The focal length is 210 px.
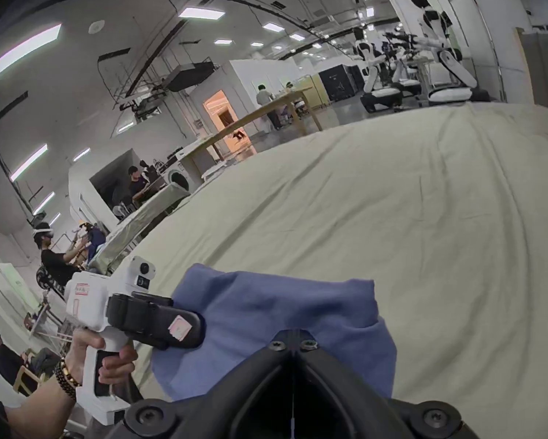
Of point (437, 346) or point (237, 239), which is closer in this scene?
point (437, 346)

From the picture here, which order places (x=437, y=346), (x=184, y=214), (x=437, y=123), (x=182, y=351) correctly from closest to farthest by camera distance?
1. (x=437, y=346)
2. (x=182, y=351)
3. (x=437, y=123)
4. (x=184, y=214)

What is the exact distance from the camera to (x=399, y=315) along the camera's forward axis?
0.481ft

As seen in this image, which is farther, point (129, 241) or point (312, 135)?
point (129, 241)

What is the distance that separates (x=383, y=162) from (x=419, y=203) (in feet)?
0.58

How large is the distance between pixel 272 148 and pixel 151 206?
140.3cm

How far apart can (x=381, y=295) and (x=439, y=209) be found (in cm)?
15.2

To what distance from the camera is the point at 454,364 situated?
0.09 metres

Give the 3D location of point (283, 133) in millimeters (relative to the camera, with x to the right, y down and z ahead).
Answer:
(230, -2424, 5593)

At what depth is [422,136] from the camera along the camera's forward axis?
1.377 ft

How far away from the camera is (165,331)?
0.17 m

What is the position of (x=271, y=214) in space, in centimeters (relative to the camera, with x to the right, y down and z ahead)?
(-0.5, -1.0, 43.2)

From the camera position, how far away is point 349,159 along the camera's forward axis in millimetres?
483

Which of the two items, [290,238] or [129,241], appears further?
[129,241]

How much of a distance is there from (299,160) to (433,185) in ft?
1.56

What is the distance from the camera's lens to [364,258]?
0.22 m

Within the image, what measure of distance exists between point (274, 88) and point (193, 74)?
2.87 m

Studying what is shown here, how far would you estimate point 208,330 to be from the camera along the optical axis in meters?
0.17

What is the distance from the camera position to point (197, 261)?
1.397ft

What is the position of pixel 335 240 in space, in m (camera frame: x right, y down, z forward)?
(0.083, 0.028, 0.272)

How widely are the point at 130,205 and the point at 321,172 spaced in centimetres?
731.1

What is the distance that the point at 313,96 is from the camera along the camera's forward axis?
21.593 feet

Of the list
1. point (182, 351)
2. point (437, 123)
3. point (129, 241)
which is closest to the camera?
point (182, 351)
